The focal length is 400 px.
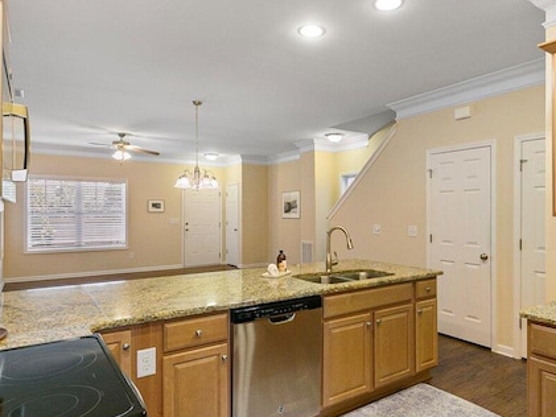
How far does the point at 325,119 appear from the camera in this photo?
214 inches

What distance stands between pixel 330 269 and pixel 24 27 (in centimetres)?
283

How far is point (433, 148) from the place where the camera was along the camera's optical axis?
4226 mm

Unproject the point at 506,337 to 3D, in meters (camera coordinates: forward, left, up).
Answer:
(3.57, -2.18, -1.23)

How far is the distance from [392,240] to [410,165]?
95 centimetres

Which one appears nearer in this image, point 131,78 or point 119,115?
point 131,78

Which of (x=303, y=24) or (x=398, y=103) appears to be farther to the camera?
(x=398, y=103)

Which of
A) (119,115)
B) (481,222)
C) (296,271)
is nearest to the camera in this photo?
(296,271)

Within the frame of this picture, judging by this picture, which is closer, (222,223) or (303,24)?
(303,24)

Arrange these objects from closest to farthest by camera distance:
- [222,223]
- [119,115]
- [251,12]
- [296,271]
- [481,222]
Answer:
[251,12]
[296,271]
[481,222]
[119,115]
[222,223]

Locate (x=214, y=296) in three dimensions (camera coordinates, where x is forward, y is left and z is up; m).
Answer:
(2.35, 0.36, -0.51)

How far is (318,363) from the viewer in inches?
98.1

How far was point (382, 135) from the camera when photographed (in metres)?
6.23

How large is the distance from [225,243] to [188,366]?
7855 millimetres

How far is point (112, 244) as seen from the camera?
28.2ft

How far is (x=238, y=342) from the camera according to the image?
220cm

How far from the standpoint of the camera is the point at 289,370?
7.82 ft

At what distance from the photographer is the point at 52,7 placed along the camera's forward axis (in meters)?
2.66

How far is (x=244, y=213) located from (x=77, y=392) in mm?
7984

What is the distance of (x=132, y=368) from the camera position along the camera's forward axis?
1.96m

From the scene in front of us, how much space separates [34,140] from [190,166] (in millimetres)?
3031

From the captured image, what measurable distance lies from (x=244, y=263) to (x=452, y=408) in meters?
6.70

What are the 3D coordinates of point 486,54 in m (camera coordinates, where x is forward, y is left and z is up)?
(3.09, -1.72, 1.26)
